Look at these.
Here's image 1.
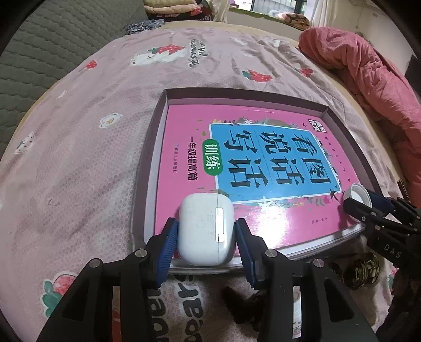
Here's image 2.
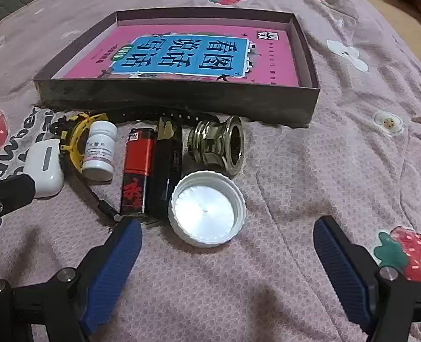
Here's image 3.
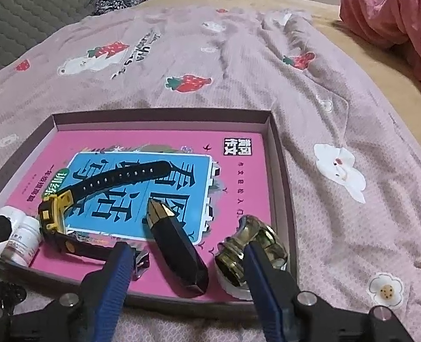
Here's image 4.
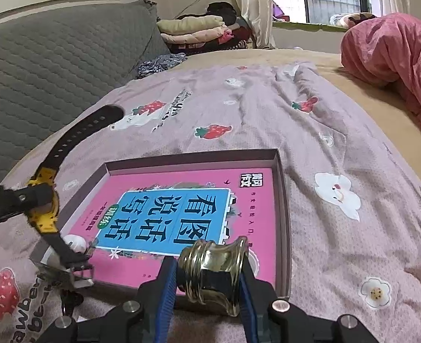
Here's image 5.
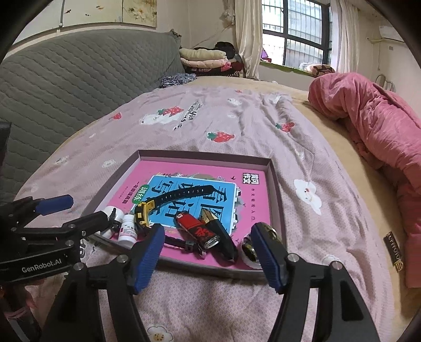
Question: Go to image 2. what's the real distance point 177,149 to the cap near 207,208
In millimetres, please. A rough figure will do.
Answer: approx. 53 millimeters

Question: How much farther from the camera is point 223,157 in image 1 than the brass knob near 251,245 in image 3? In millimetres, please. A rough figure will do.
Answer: 62 millimeters

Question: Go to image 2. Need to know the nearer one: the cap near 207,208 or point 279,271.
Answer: point 279,271

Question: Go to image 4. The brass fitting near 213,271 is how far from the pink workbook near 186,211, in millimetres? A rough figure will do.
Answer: approx. 181 millimeters

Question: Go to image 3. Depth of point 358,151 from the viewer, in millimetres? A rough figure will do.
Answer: approx. 301 millimeters

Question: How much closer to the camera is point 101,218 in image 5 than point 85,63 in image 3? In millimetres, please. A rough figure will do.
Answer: 367 millimeters

